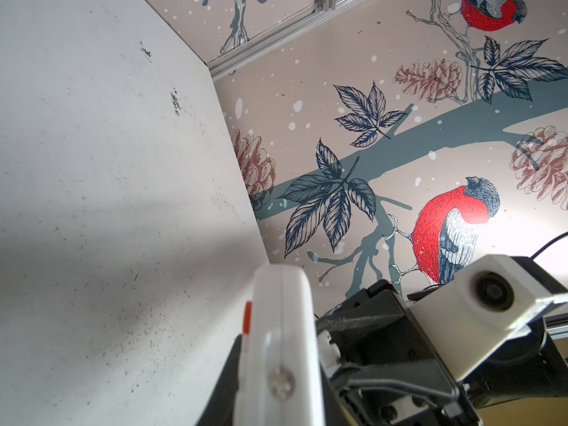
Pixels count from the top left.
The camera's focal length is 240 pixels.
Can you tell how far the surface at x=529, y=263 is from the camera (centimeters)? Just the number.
15.0
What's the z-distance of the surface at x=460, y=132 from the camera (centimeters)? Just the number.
67.8
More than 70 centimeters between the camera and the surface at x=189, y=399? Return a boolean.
False
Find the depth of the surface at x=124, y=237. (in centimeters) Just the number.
26.5
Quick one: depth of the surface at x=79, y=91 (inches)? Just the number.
10.3
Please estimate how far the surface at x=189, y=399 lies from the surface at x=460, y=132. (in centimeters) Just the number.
82.4
